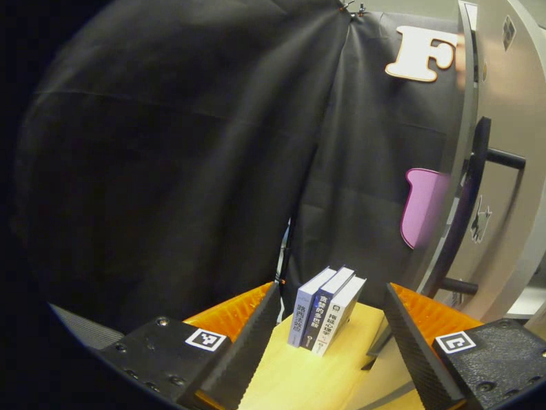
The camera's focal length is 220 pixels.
### At what distance from the camera does the point at (x=423, y=135) appear in mm? Roughly is fine.
484

### For my depth test, please say which of the point at (x=198, y=123) and the point at (x=294, y=205) is the farther object.
point at (x=294, y=205)

### From the viewpoint of this shot, is the point at (x=181, y=119) under 200 mm away? Reply YES or NO.
NO.

